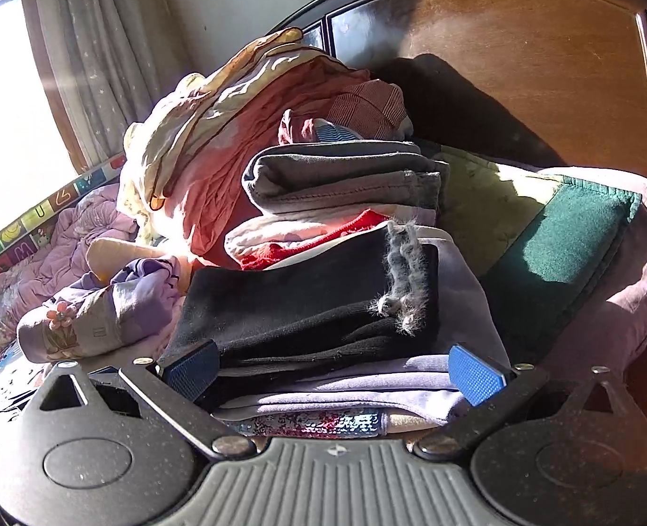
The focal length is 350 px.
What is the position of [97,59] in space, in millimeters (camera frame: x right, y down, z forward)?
(-1149, -1014, 1276)

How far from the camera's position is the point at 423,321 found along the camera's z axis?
19.2 centimetres

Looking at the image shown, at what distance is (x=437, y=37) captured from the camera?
55.7cm

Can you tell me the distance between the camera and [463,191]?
463 millimetres

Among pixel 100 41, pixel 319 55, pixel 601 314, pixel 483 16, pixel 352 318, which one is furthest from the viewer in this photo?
pixel 100 41

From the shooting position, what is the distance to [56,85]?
1.223 m

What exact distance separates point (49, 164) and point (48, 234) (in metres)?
0.378

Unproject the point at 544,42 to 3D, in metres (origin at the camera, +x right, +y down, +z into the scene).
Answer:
(0.355, -0.358, 0.403)

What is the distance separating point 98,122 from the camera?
55.49 inches

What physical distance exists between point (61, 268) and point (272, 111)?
1.266 meters

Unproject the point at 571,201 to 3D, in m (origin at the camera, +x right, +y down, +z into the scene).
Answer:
(0.294, -0.073, 0.339)

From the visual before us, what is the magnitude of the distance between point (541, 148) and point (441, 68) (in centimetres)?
25.0

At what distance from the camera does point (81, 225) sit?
4.287 feet

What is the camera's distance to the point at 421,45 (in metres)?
0.594

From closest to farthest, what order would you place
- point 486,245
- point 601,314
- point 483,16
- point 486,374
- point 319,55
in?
point 486,374 < point 601,314 < point 486,245 < point 483,16 < point 319,55

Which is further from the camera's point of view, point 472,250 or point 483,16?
point 483,16

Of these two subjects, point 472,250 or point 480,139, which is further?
point 480,139

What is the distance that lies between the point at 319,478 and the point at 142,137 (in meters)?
0.743

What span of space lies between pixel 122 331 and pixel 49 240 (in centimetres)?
155.0

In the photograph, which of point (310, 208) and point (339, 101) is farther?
point (339, 101)

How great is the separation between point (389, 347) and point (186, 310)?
0.612 feet

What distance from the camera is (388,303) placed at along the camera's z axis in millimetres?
199

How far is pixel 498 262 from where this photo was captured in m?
0.348
